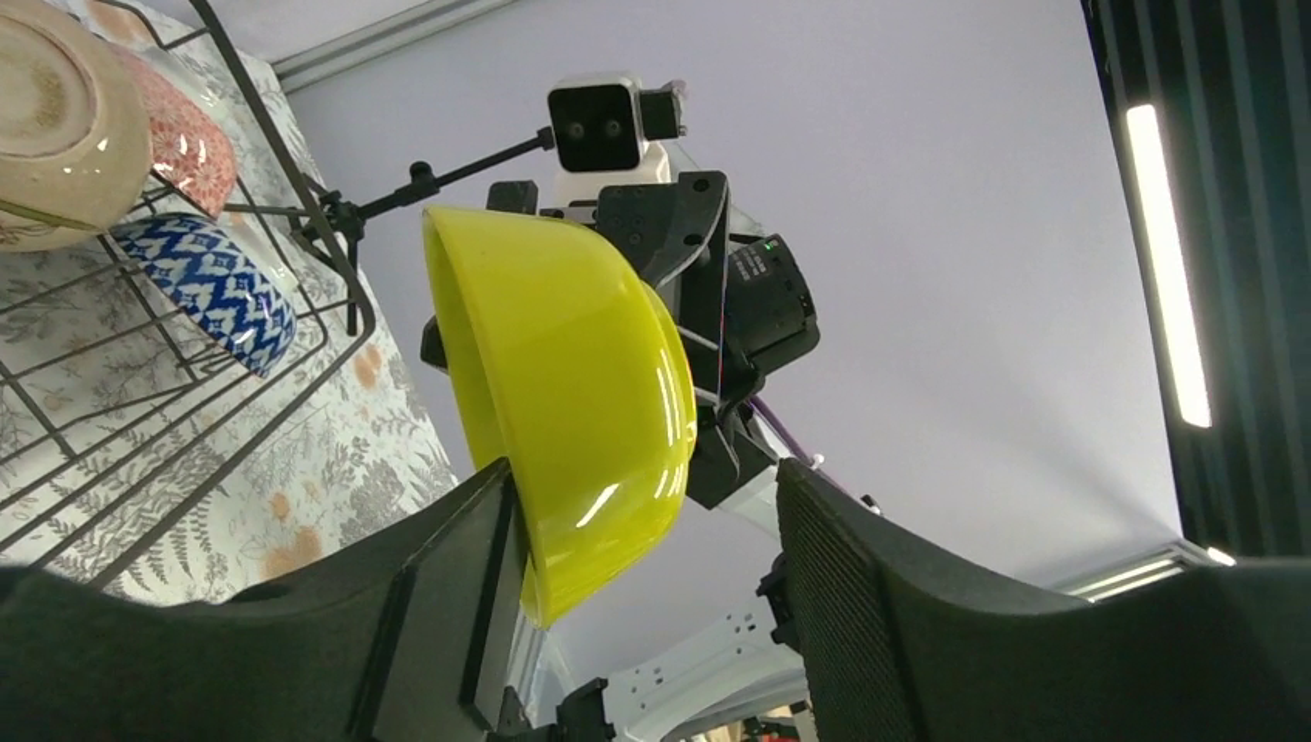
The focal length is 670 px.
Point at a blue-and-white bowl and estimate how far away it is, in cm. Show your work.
Pixel: (217, 285)
Opposite edges: (182, 309), (241, 250)
Apparent size = sqrt((241 - 182)^2 + (309 - 250)^2) = 83 px
Actual size: about 4.6 cm
Distance = focal length * actual size / apparent size = 670 * 4.6 / 83 = 37.1 cm
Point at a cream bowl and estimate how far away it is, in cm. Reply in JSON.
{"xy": [54, 124], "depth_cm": 27.4}
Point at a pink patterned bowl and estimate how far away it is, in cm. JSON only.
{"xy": [189, 147], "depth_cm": 37.1}
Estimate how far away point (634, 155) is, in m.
0.322
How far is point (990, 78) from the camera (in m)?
0.837
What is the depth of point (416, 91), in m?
0.815
